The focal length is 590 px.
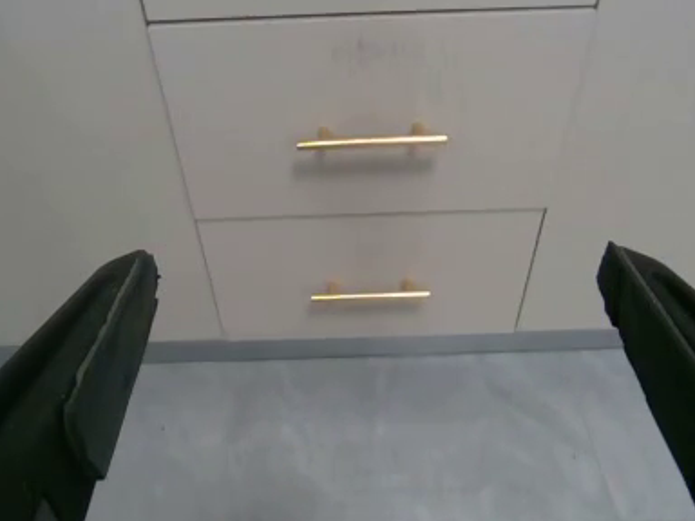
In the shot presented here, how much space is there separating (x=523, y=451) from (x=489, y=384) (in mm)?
104

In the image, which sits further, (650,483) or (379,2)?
(650,483)

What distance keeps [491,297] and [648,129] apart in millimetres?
299

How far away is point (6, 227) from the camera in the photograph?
706 millimetres

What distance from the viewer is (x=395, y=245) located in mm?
761

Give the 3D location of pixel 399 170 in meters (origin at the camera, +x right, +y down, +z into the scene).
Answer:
(0.059, -0.102, 0.681)

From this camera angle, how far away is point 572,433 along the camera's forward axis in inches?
32.26

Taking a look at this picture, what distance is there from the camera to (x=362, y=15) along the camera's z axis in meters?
0.554

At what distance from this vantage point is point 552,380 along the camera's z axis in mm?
866

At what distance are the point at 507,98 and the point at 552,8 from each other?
0.096 m

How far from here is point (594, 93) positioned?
622 mm

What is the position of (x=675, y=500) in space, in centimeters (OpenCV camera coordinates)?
(42.1, 30.8, 75.2)

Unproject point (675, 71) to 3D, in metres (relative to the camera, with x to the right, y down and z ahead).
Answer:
(0.334, -0.192, 0.609)

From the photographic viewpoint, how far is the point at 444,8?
0.552 meters

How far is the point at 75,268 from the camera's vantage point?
759 millimetres

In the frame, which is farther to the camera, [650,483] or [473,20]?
[650,483]

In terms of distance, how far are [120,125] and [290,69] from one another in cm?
19.1

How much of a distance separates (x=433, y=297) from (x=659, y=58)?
1.309 feet

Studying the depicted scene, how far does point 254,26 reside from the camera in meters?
0.555

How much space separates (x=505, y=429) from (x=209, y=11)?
2.100 feet

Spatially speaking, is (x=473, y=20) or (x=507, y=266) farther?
(x=507, y=266)
